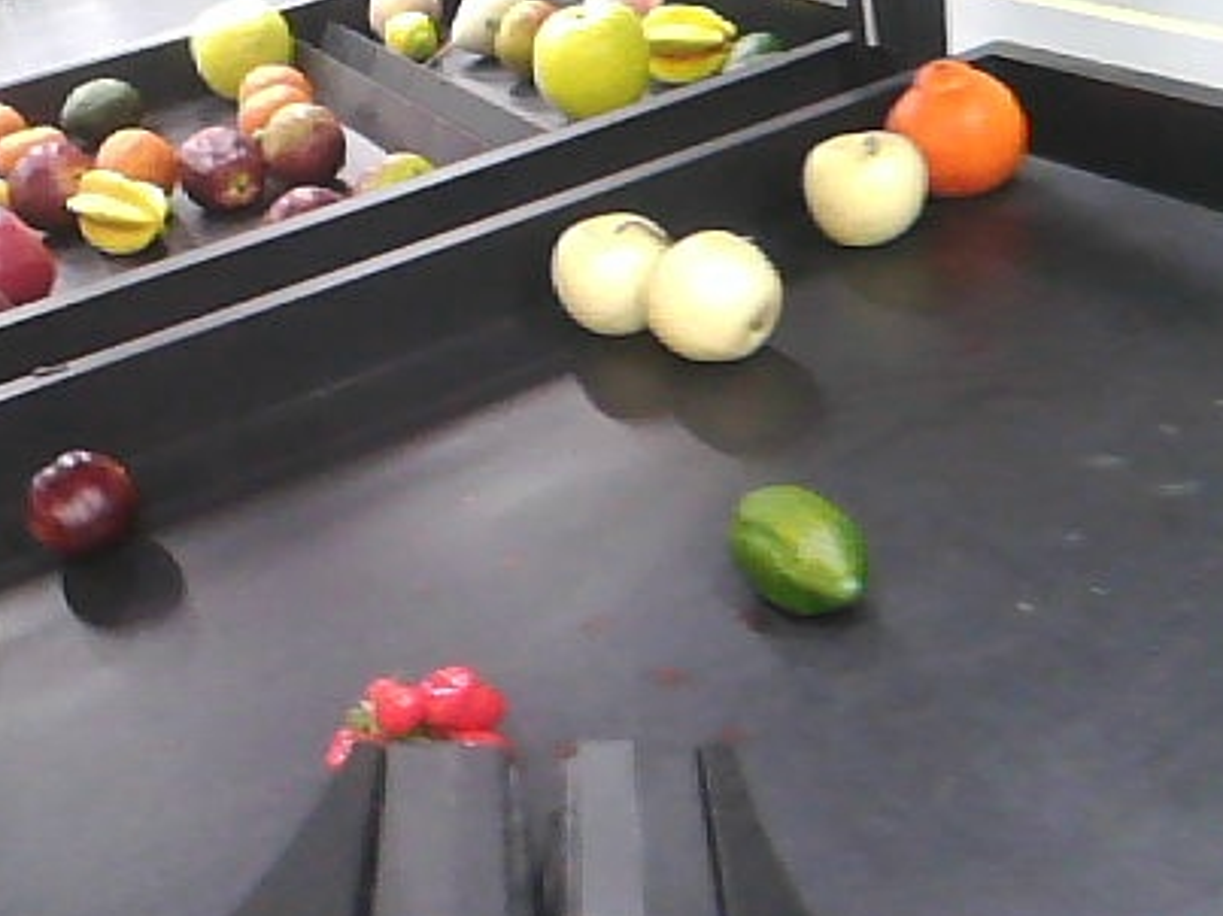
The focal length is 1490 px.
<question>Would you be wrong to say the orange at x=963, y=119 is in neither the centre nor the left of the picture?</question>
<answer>no</answer>
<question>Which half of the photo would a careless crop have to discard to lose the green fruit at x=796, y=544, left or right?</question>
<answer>right</answer>
